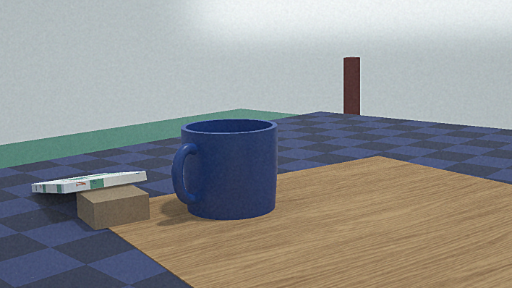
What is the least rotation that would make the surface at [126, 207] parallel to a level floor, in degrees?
90
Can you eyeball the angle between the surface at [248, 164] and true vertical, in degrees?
2
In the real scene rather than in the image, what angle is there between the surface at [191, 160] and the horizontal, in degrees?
88
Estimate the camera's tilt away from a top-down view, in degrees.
79
